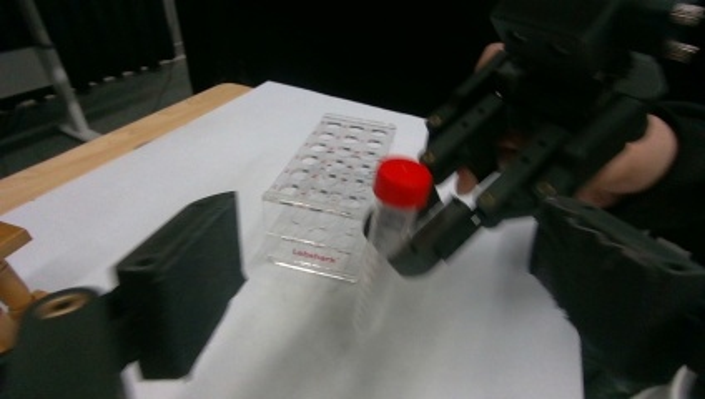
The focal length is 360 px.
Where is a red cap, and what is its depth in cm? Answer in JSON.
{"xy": [403, 180], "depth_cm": 13.5}
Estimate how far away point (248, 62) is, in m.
1.409
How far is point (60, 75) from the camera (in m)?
1.414
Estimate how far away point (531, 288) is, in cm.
30.8
